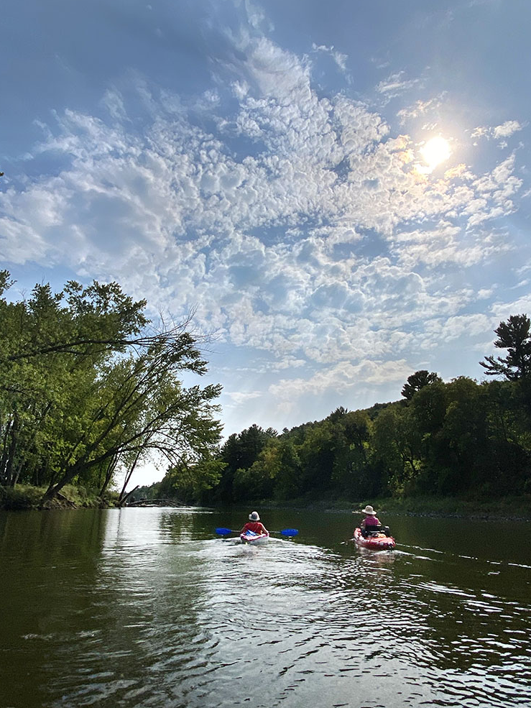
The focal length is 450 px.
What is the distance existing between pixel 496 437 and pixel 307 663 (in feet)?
152

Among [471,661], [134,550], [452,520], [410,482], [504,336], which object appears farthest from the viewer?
[410,482]

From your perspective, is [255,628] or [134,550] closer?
[255,628]

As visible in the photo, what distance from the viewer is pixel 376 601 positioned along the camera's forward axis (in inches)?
384

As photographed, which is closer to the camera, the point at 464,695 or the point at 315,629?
the point at 464,695

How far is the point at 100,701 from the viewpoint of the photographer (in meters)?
4.73

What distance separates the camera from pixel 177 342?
36.4ft

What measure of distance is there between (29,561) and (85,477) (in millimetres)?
42323

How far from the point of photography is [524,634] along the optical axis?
7576 millimetres

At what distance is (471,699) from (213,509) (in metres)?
75.6

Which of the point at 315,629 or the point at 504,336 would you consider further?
the point at 504,336

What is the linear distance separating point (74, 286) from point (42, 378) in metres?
11.1

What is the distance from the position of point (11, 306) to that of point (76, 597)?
20851 millimetres

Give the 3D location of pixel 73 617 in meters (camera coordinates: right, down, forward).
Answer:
(-3.33, 4.57, 7.75)

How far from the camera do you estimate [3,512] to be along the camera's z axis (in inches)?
1225

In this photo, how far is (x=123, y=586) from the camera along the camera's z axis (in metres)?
10.4

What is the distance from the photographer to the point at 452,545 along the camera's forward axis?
64.4 ft

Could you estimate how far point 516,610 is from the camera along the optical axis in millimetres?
9107

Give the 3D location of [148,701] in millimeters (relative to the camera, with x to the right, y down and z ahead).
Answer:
(-1251, 3715, 4771)

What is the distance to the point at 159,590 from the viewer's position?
10178 mm

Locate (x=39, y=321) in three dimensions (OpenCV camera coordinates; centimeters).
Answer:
(-933, -133, 1849)

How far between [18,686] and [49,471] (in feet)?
152

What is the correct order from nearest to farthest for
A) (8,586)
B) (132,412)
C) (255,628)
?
(255,628), (8,586), (132,412)
